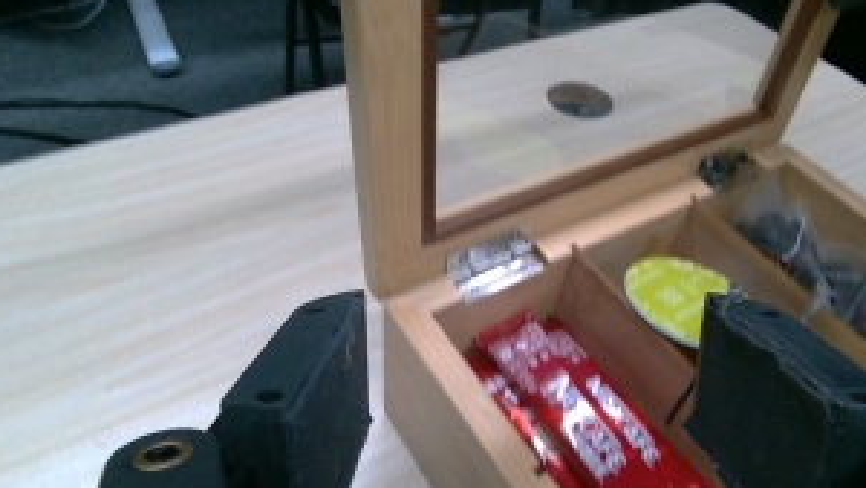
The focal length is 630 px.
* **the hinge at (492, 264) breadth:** 1.9 cm
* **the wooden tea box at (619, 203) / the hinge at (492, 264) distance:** 6.8 cm
